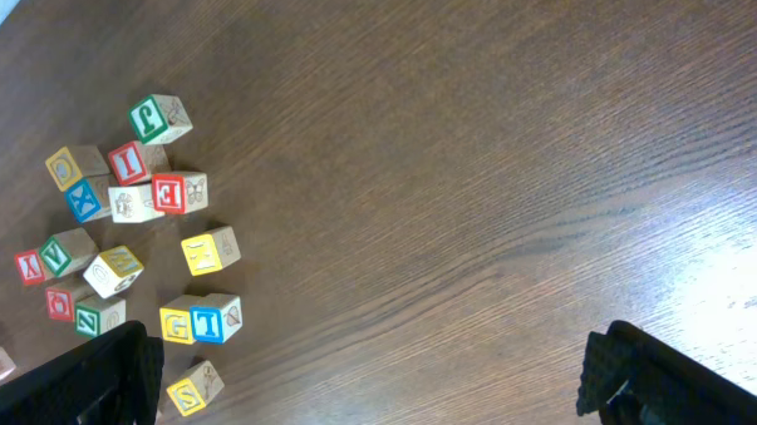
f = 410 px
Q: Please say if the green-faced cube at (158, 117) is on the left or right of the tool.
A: left
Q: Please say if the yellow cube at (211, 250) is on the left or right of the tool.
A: left
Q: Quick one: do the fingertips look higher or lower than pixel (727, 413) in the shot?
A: Higher
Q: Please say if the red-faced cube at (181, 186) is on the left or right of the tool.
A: left
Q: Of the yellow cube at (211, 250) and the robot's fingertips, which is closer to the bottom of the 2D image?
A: The robot's fingertips
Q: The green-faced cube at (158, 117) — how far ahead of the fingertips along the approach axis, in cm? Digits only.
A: 23.9
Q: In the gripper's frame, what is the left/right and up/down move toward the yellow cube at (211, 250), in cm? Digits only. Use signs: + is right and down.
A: [-11.2, 10.0]
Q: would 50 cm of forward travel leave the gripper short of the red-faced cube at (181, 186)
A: No
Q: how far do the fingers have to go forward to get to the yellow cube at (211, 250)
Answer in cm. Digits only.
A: 20.4
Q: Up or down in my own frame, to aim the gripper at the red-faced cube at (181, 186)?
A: down
